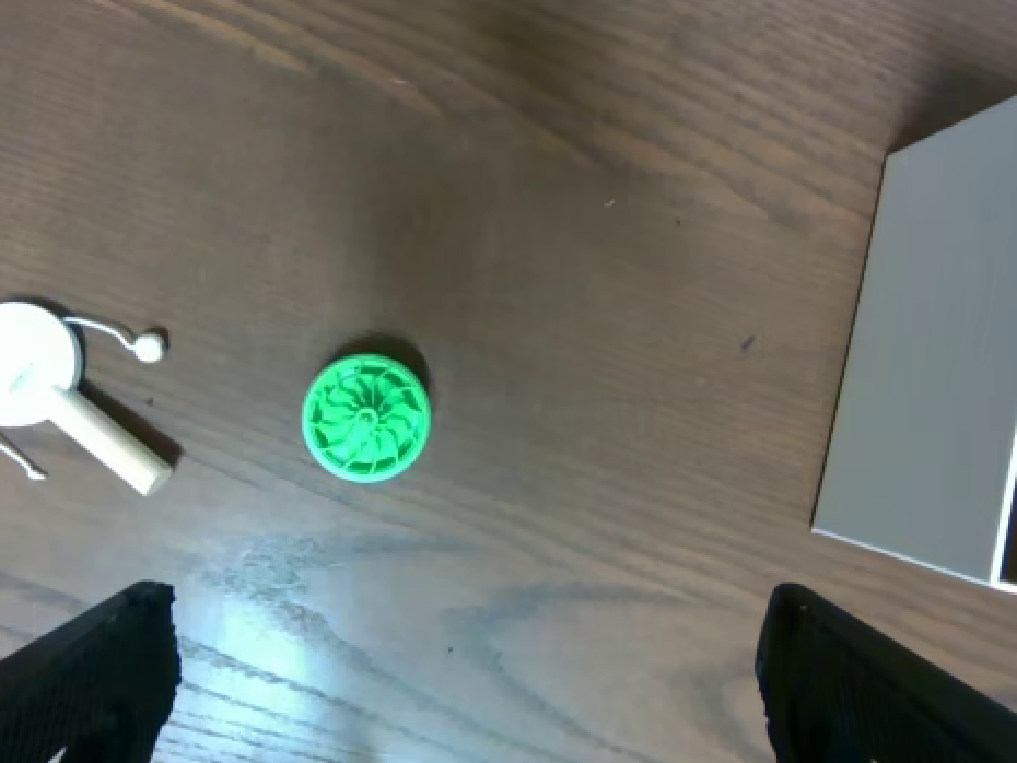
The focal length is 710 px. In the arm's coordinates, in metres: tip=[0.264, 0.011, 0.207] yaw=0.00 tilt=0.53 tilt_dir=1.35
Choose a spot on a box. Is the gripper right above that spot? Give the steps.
Box: pixel (926, 444)
Going straight down, the gripper lands at: (392, 482)
Error right in the picture ≈ 0.206 m
Error up in the picture ≈ 0.018 m
Picture right, in the arm's axes = (cos(yaw), sin(yaw)) = (cos(0.00), sin(0.00)) = (1.000, 0.000)
Picture up, in the arm's axes = (-sin(yaw), cos(yaw)) = (0.000, 1.000)
Move = error right × picture right + error up × picture up = 0.206 × (1.000, 0.000) + 0.018 × (0.000, 1.000) = (0.206, 0.018) m
Goal = tip + move = (0.264, 0.011) + (0.206, 0.018) = (0.470, 0.029) m
Length of the move = √(0.206² + 0.018²) = 0.207 m
Lined up (within 0.02 m)? 0.207 ≥ 0.02, so no
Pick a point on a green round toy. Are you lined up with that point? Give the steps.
Green round toy: pixel (368, 412)
Going straight down, the gripper lands at: (392, 482)
Error right in the picture ≈ -0.010 m
Error up in the picture ≈ 0.028 m
Picture right, in the arm's axes = (cos(yaw), sin(yaw)) = (cos(0.00), sin(0.00)) = (1.000, 0.000)
Picture up, in the arm's axes = (-sin(yaw), cos(yaw)) = (0.000, 1.000)
Move = error right × picture right + error up × picture up = -0.010 × (1.000, 0.000) + 0.028 × (0.000, 1.000) = (-0.010, 0.028) m
Goal = tip + move = (0.264, 0.011) + (-0.010, 0.028) = (0.254, 0.039) m
Length of the move = √((-0.010)² + 0.028²) = 0.030 m
Lined up (within 0.02 m)? 0.030 ≥ 0.02, so no
